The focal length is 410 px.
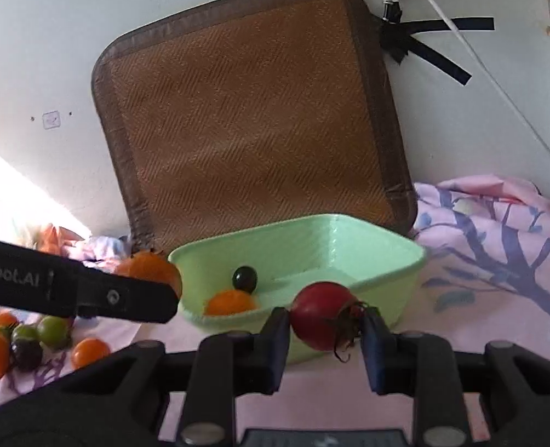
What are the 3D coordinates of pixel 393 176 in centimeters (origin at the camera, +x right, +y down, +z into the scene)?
(14.9, -6.0, 50.0)

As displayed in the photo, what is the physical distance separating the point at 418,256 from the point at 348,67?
0.29m

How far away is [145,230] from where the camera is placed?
56.2cm

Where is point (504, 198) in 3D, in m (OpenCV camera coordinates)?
(0.297, -0.033, 0.471)

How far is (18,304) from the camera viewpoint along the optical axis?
4.10 inches

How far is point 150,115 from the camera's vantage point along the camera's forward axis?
517mm

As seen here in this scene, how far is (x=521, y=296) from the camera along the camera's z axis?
276 mm

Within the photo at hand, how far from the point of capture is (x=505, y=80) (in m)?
0.47

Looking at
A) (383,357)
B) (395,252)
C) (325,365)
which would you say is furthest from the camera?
(395,252)

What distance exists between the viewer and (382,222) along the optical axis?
1.570 feet

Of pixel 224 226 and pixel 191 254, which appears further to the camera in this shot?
pixel 224 226

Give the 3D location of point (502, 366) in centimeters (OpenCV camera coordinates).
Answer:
(4.7, 3.1, 7.3)

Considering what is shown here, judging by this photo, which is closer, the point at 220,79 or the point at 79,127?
the point at 220,79

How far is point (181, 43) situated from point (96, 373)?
1.604 feet

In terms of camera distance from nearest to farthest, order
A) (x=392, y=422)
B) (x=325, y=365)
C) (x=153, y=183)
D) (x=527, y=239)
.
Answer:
1. (x=392, y=422)
2. (x=325, y=365)
3. (x=527, y=239)
4. (x=153, y=183)

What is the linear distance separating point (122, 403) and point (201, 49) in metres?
0.49

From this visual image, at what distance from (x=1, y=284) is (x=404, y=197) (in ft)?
1.54

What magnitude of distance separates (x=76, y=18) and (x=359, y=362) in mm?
576

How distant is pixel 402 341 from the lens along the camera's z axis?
0.317 feet

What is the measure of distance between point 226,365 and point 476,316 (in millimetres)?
245

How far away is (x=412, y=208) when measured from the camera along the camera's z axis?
0.48 metres

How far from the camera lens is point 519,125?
0.48 m

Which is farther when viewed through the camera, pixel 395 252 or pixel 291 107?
pixel 291 107
